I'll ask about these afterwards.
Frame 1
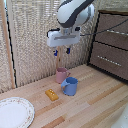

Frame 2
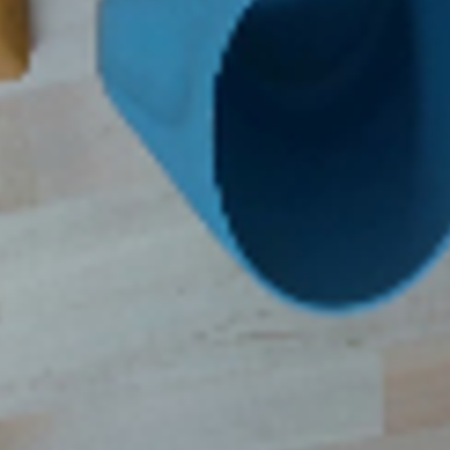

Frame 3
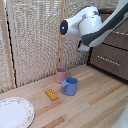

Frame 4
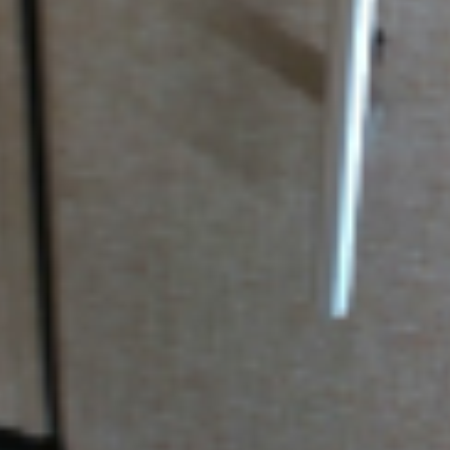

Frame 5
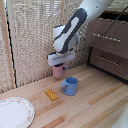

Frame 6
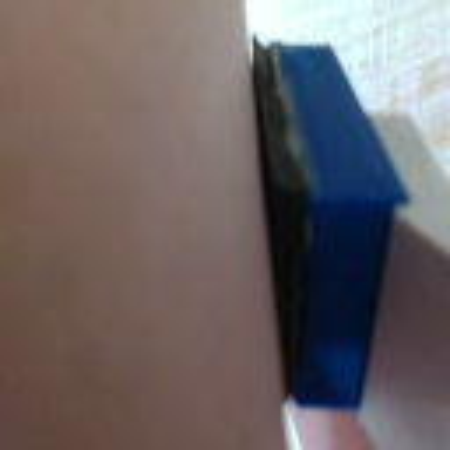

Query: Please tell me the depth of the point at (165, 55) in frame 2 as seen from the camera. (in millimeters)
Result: 243 mm
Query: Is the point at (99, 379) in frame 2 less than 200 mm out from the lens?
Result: no
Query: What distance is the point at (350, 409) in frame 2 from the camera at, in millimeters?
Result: 395 mm
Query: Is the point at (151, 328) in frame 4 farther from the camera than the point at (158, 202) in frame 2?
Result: no
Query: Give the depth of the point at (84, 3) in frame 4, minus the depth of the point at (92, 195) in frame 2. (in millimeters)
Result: -80 mm
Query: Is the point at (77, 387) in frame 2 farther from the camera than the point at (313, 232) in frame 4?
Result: yes
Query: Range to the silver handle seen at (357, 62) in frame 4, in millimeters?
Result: 239 mm
